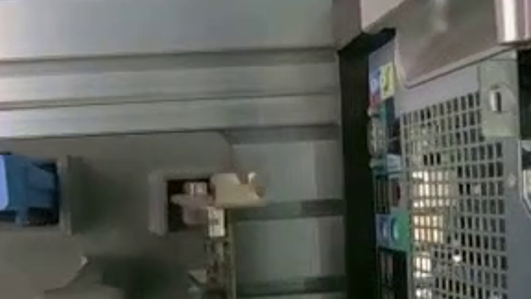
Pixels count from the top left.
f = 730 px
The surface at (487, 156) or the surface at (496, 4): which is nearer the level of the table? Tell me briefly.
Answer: It's the surface at (487, 156).
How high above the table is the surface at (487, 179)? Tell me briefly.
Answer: Its height is 0.132 m.
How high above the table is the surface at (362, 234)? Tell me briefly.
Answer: Its height is 0.017 m.
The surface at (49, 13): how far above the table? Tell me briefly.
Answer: Its height is 0.000 m.
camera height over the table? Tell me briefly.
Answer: It's 0.375 m up.
